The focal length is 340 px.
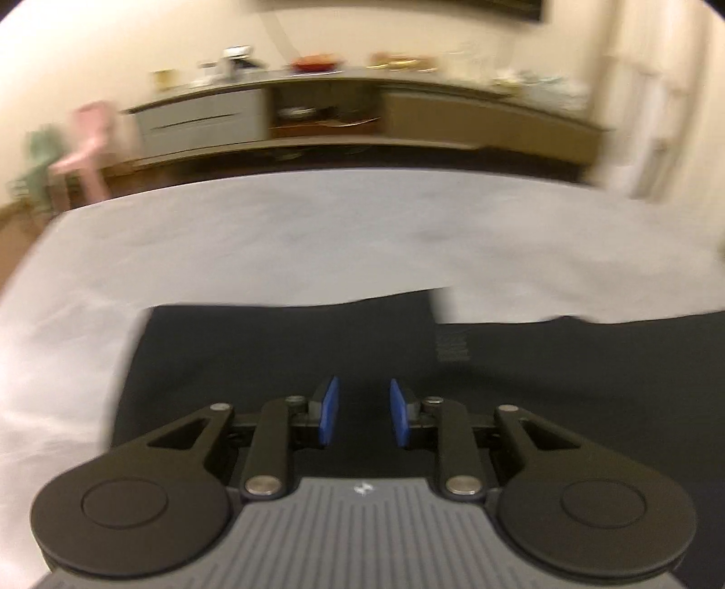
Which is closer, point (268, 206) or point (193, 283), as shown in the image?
point (193, 283)

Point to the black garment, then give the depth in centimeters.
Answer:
(281,353), 18.1 centimeters

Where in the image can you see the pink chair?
(90, 139)

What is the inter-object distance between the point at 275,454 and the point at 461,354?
13.5 cm

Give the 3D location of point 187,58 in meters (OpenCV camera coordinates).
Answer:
(-0.872, -1.225, 1.132)

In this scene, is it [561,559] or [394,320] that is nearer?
[561,559]

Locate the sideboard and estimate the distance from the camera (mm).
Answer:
(362, 112), 1331 mm

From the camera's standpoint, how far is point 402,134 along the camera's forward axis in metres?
1.27

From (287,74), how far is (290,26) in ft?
1.13

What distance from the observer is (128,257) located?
0.26 m

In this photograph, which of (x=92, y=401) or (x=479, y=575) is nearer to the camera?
(x=479, y=575)

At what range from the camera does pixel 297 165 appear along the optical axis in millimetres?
1412

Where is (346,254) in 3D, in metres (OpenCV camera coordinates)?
(-0.015, -0.043, 0.264)

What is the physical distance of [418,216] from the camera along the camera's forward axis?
30.4 centimetres

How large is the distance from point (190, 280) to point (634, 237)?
0.48m

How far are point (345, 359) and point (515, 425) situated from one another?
10.5 cm

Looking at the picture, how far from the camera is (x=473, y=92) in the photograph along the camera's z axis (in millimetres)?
1157

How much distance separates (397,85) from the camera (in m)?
1.15

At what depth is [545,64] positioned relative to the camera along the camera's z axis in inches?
51.12

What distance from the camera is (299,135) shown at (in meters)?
1.26
